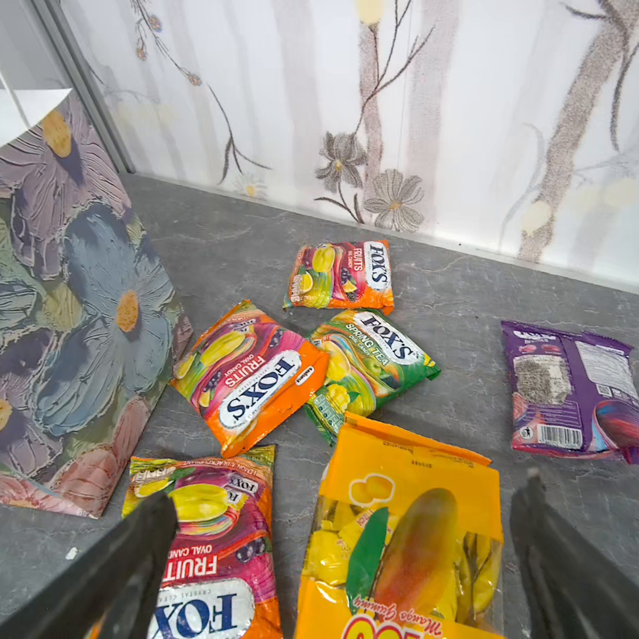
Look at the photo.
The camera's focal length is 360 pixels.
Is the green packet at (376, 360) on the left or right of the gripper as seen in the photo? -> right
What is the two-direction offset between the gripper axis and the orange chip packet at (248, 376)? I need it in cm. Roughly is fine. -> left: 9, down: 13
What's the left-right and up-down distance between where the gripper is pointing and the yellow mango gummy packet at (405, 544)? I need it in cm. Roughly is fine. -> right: 5, down: 16
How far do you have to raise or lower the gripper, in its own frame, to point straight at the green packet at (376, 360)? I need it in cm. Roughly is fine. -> down: 13
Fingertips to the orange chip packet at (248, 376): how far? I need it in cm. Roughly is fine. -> 29
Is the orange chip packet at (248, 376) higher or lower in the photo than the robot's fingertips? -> higher
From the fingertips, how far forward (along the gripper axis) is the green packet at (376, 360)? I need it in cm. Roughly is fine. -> 26
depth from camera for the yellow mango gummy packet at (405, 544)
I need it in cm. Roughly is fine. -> 25
